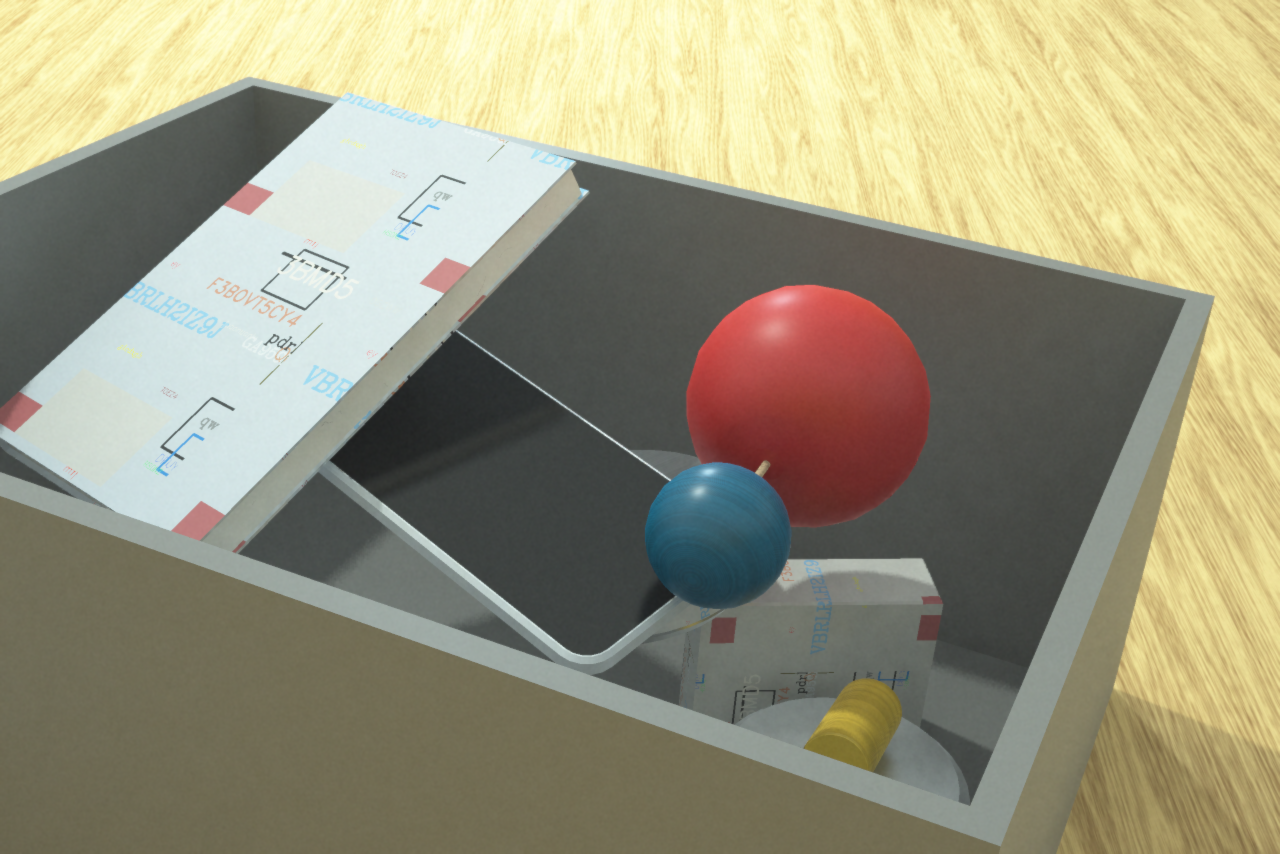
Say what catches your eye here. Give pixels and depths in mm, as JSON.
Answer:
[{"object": "phone", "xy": [515, 504], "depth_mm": 521}, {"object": "box", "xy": [817, 638], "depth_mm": 576}]

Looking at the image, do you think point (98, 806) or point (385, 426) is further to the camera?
point (385, 426)

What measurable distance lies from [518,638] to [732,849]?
0.299 metres

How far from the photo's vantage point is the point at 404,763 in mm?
395

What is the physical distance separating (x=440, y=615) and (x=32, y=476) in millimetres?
164

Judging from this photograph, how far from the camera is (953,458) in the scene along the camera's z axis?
631 millimetres

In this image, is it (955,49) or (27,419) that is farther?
(955,49)

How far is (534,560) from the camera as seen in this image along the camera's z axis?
1.656ft

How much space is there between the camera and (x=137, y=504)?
1.681ft

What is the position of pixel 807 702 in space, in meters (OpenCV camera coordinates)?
(0.058, 0.095, 0.574)

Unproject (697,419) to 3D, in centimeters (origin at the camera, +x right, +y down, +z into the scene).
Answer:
(1.8, -0.2, 52.7)

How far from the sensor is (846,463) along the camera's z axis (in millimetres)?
507

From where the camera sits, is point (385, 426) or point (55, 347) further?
point (55, 347)

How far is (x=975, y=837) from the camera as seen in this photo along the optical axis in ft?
1.089

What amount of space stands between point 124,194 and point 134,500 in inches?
6.79

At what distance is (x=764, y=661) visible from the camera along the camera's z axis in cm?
57.8

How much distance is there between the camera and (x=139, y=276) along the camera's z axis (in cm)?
66.0

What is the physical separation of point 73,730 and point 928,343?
1.077 feet
